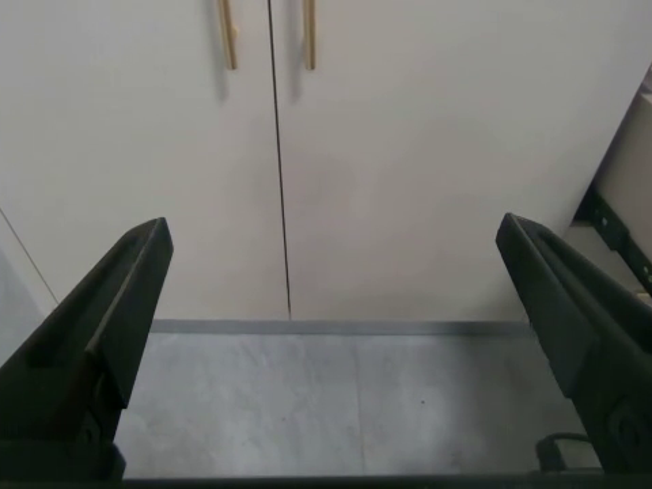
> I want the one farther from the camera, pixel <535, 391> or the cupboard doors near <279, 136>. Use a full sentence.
Out of pixel <535, 391> and the cupboard doors near <279, 136>, the one further from the camera is pixel <535, 391>.
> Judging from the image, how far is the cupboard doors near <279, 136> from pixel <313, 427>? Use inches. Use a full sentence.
Taking depth into account, the cupboard doors near <279, 136> and pixel <313, 427> are 19.9 in apart.
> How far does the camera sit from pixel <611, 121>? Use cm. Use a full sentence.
From the viewpoint of this photo, pixel <611, 121> is 54.4 cm away.
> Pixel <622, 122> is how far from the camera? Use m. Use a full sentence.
Pixel <622, 122> is at a depth of 0.571 m.
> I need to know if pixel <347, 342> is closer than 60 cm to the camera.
no
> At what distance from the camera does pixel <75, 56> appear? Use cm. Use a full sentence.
Measured from the camera, pixel <75, 56> is 46.4 cm away.
